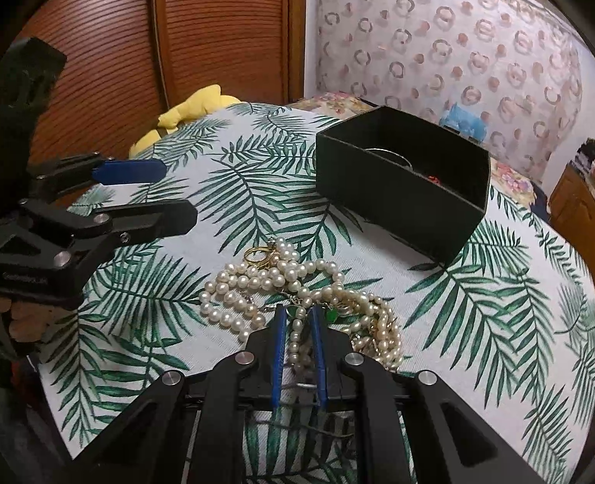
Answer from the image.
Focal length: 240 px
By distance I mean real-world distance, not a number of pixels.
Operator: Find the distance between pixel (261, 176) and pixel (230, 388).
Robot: 197 millimeters
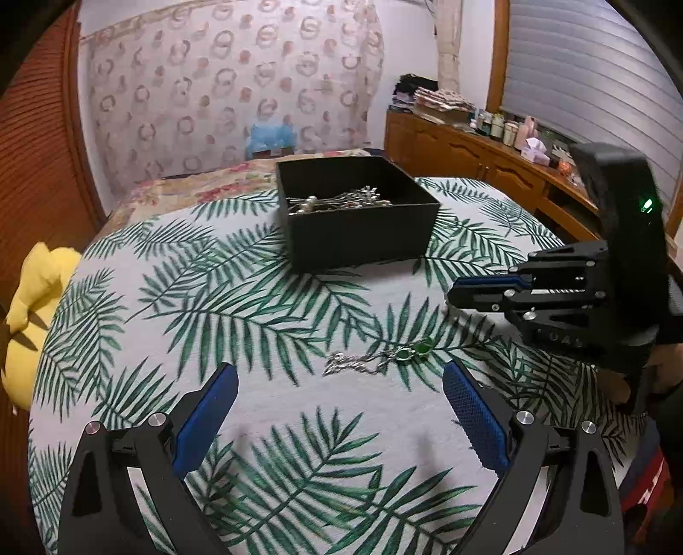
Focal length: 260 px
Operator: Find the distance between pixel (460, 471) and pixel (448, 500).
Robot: 19 millimeters
